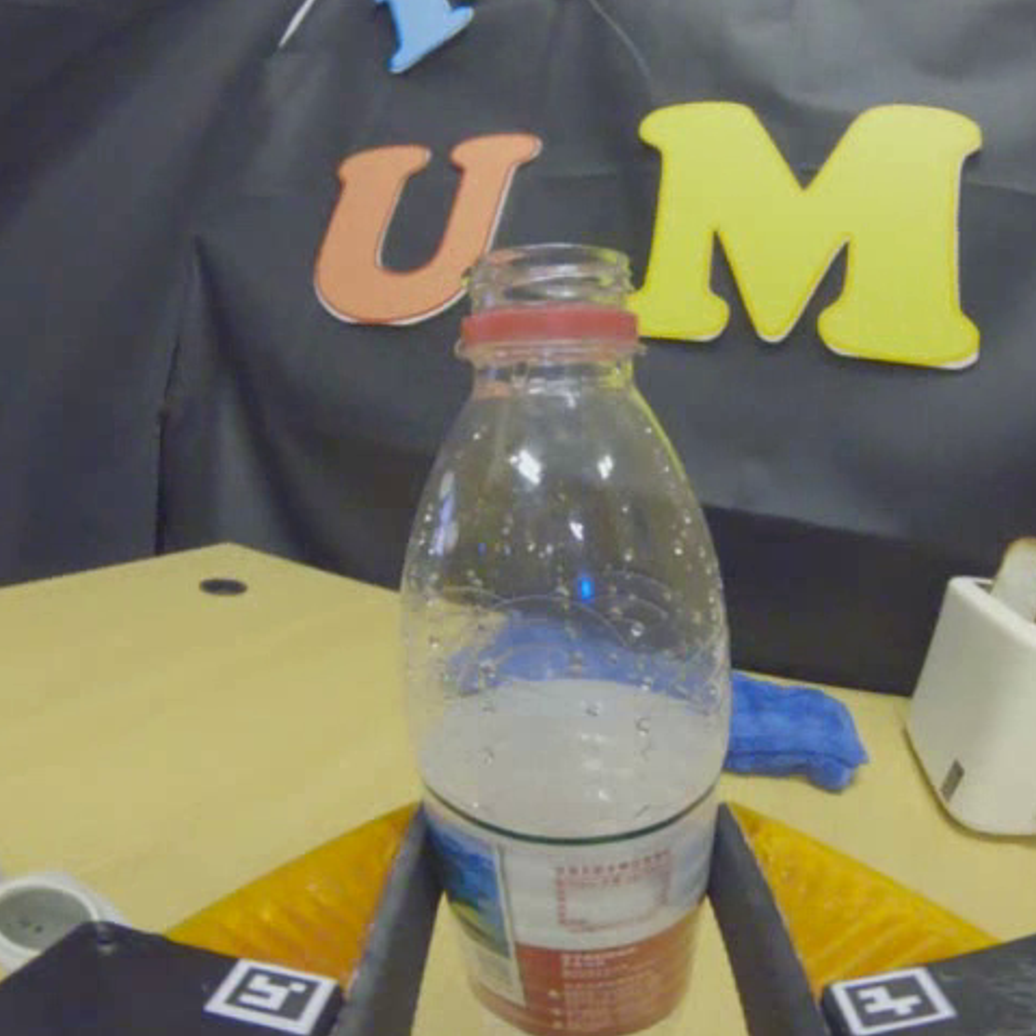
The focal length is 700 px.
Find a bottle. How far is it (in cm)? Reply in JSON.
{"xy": [565, 665], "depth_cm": 10.1}
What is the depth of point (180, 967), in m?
0.058
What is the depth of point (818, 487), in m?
0.606
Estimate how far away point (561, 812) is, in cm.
10.1
